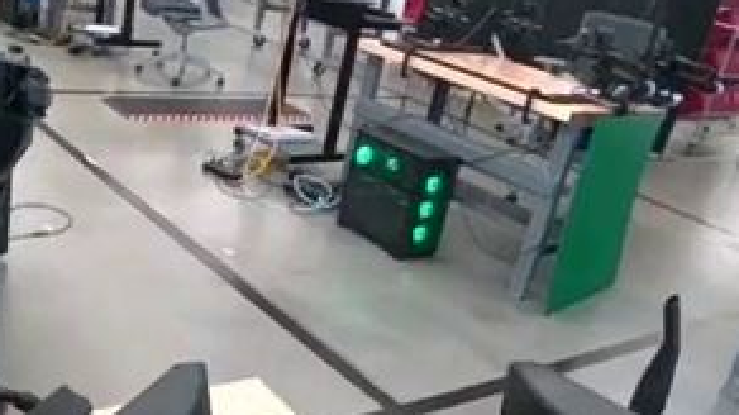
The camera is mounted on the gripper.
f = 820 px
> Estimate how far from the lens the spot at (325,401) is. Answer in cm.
roughly 252.3 centimetres
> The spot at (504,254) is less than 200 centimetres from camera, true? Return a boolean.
false
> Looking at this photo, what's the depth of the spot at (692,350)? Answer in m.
roughly 3.474 metres
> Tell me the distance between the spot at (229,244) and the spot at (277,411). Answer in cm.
roughly 265.3 centimetres
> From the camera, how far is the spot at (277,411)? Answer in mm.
roughly 911 millimetres
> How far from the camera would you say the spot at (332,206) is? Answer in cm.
roughly 422.4 centimetres
